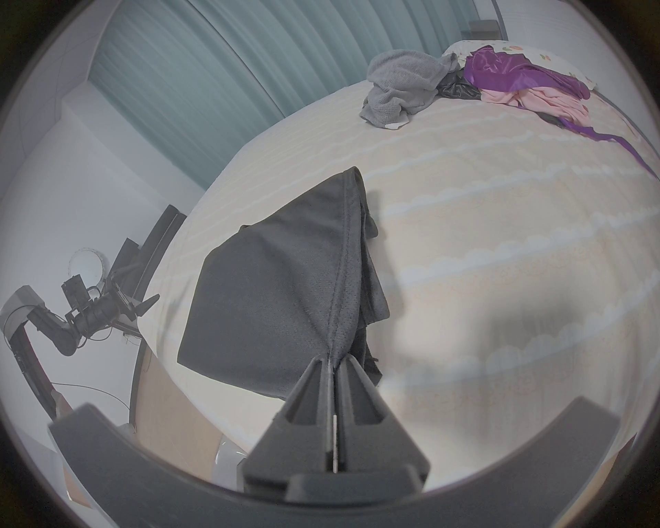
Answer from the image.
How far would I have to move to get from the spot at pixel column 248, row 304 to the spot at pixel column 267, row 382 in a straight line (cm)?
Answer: about 8.1 centimeters
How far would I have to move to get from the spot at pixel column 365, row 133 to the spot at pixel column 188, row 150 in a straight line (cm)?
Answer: about 230.5 centimeters
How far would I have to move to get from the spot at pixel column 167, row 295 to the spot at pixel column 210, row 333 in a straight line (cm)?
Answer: about 40.3 centimeters
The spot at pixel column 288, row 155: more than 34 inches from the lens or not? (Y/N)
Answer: N
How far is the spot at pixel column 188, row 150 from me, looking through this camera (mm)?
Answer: about 1476 millimeters
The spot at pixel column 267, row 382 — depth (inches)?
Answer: about 5.1 inches
